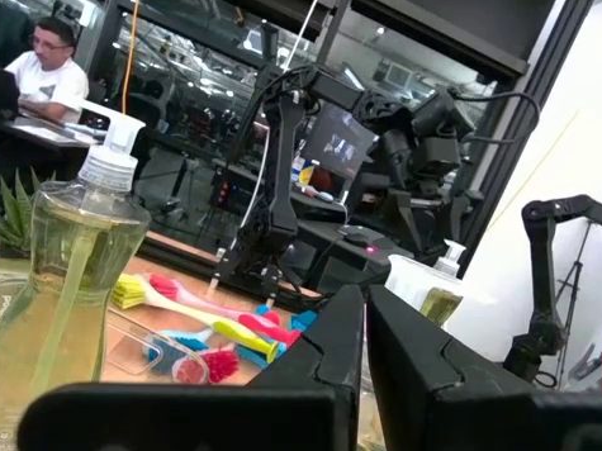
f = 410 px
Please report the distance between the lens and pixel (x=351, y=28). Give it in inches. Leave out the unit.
112.1
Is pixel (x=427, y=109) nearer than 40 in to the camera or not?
yes
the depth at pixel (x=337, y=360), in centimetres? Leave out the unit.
6.6
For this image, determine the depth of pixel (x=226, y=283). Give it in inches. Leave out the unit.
30.6
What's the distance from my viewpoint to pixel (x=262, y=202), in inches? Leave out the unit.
29.8
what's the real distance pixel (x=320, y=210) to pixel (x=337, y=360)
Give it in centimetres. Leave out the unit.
167.0
